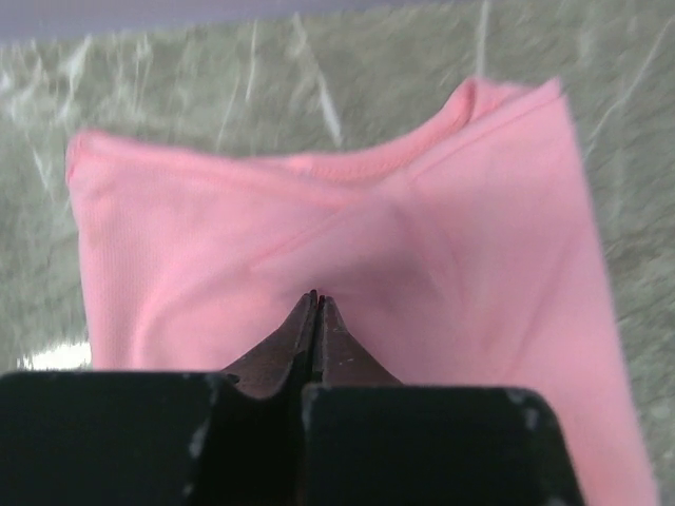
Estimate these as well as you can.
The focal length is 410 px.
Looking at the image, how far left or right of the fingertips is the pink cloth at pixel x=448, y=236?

Right by 2 inches

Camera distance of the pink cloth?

7 inches

